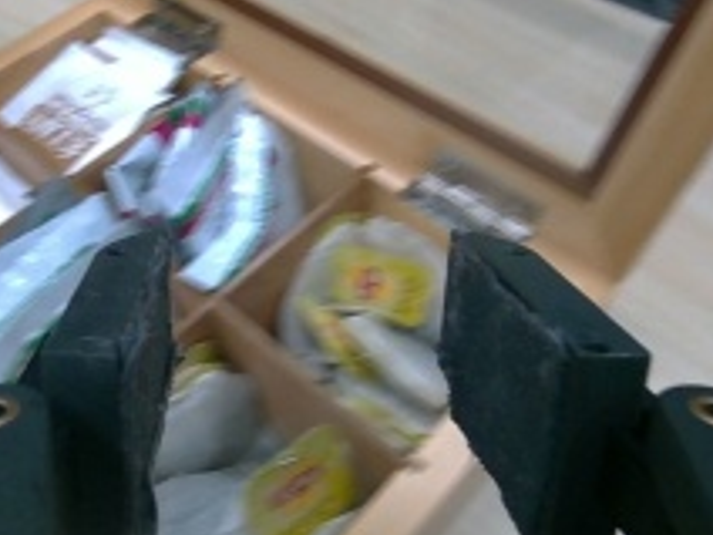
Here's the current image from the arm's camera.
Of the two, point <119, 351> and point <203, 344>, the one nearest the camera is point <119, 351>.
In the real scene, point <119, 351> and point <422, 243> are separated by 16.8cm, point to point.
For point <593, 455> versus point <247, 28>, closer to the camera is point <593, 455>.
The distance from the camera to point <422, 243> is 23.0cm.
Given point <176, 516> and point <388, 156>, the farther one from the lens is point <388, 156>.
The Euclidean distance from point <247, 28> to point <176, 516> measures 16.9cm.
